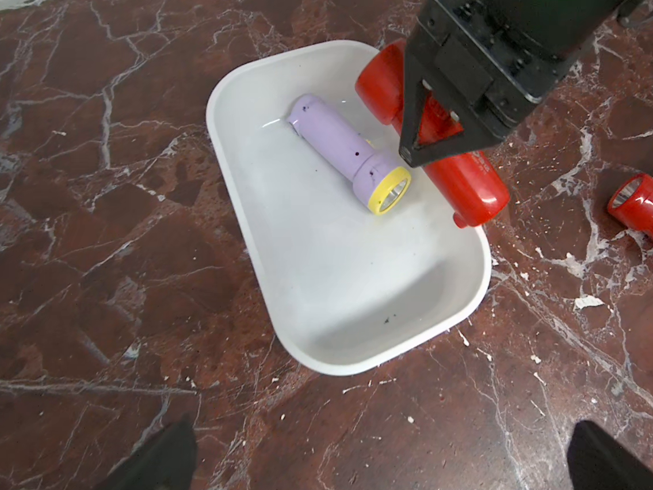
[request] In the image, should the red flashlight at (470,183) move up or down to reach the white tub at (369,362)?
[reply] Down.
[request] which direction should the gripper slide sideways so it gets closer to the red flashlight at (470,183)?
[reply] Right.
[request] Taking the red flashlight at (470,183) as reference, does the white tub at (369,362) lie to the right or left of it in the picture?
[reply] Left.
